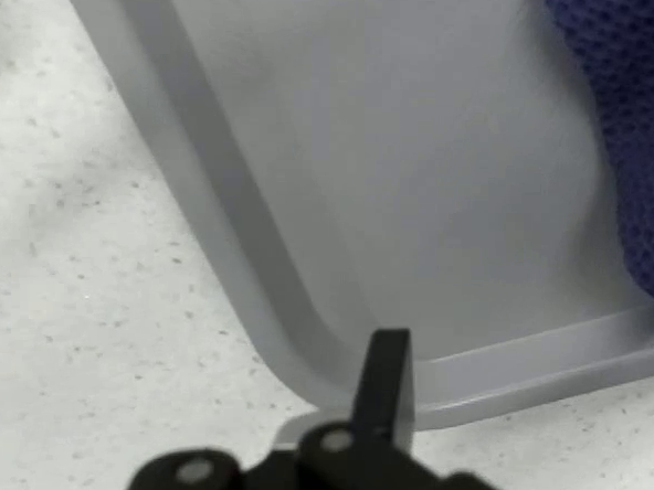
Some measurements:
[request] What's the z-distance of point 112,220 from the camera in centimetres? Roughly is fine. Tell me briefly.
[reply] Looks like 28 centimetres.
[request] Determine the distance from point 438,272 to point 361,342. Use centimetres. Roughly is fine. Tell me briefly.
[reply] approx 4 centimetres
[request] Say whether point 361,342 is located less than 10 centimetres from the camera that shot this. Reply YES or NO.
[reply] NO
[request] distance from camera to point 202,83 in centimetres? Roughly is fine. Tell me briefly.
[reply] That's 25 centimetres.
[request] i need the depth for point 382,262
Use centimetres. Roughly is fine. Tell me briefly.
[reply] Roughly 28 centimetres from the viewpoint.
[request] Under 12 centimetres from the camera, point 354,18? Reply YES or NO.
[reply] NO
